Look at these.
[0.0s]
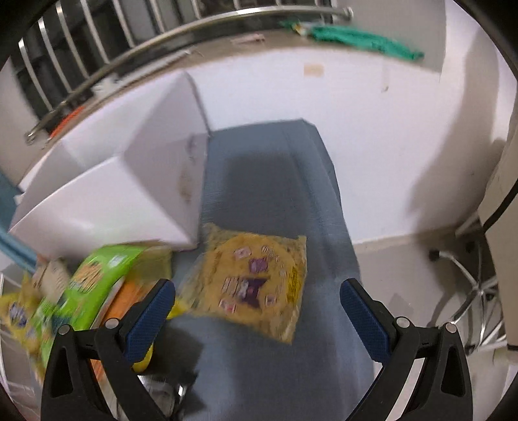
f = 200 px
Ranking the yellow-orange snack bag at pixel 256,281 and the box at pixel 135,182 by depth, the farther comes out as the yellow-orange snack bag.
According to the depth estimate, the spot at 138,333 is 2.5in from the camera.
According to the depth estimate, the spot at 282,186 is 8.3in from the camera.
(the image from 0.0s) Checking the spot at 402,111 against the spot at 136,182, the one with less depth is the spot at 136,182.
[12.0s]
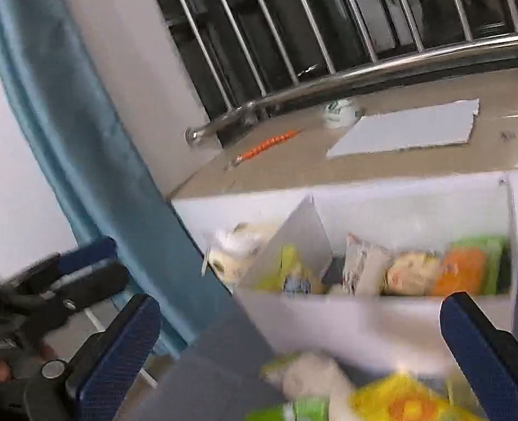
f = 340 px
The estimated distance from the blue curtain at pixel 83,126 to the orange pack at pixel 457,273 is 28.5in.
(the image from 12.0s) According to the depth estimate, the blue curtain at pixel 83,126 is 25.4in from the camera.
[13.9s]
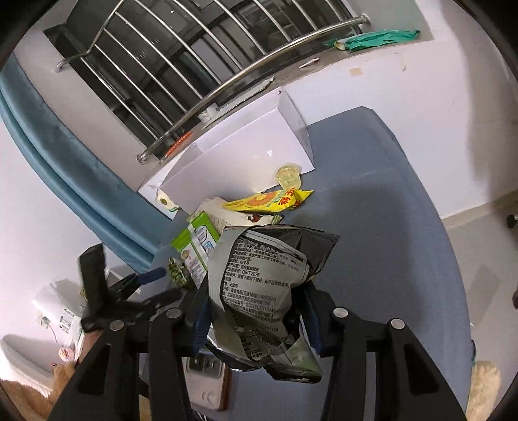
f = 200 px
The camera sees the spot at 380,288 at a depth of 5.8in.
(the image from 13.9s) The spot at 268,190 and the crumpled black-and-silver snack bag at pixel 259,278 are 10.8in apart.
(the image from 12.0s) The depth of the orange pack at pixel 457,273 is 13.0in.
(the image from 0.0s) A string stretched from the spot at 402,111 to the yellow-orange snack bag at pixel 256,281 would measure 14.8in.
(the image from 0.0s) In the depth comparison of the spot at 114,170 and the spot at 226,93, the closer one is the spot at 114,170.
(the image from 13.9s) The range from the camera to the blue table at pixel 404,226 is 6.4in.
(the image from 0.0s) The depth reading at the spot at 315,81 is 8.8in.
